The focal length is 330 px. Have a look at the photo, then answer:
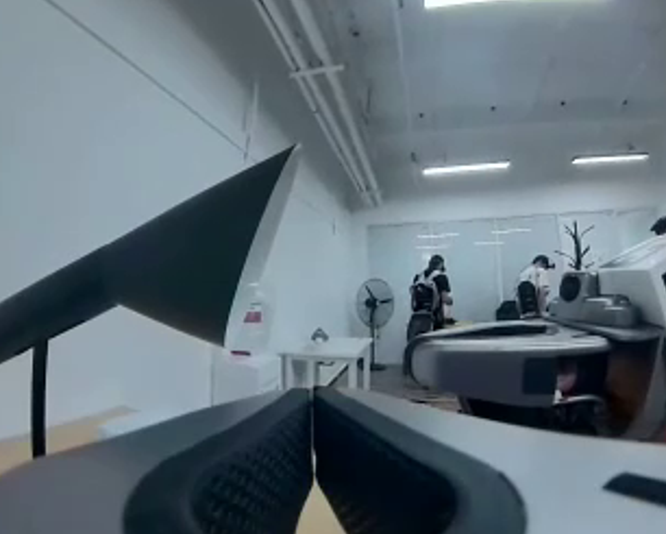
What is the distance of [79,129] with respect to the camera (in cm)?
88.9

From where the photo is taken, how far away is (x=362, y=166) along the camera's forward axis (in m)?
3.97

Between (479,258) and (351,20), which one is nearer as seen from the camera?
(351,20)

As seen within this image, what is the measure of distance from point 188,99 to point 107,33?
573 millimetres

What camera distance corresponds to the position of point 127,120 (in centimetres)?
110.3

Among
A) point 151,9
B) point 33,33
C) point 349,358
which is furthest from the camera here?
point 349,358

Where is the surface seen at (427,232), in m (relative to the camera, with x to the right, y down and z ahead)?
(1.573, -0.557, 5.336)

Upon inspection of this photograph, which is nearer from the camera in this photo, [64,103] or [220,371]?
[64,103]

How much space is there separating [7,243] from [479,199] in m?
5.71

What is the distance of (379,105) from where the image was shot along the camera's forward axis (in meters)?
4.26

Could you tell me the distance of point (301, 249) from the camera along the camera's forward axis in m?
3.18

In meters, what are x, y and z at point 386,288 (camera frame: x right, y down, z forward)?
(0.858, 0.357, 5.291)

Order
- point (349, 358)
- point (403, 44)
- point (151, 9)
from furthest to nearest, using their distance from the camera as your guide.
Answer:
point (403, 44), point (349, 358), point (151, 9)

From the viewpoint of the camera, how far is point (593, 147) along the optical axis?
4413 millimetres

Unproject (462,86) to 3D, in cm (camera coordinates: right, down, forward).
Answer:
(170.5, -226.5, 368.4)

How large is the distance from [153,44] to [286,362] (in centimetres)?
228.9

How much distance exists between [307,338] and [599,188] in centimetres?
528.3

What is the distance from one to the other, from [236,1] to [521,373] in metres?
2.73

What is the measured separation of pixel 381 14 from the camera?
101.73 inches

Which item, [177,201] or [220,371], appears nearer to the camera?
[177,201]

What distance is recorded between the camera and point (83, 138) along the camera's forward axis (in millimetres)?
912

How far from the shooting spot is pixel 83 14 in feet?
2.61

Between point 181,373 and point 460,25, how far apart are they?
146.28 inches
